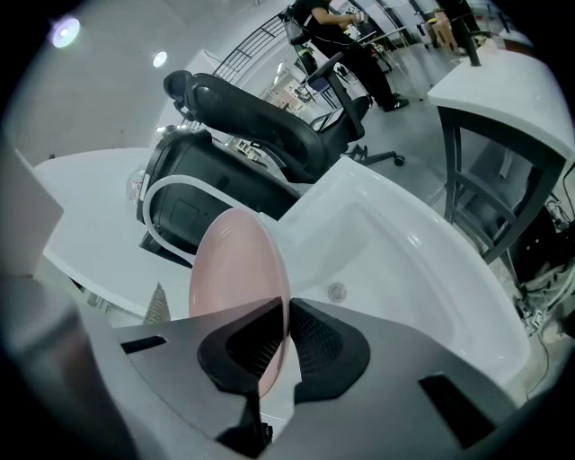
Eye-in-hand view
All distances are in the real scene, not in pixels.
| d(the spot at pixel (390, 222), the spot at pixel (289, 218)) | 267 mm |
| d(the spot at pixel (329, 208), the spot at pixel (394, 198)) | 151 mm |
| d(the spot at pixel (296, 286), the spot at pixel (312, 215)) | 250 mm |
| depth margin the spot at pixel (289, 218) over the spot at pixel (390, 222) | 211 mm |
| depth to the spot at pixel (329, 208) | 318 mm |
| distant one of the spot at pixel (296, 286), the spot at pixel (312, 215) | the spot at pixel (296, 286) |
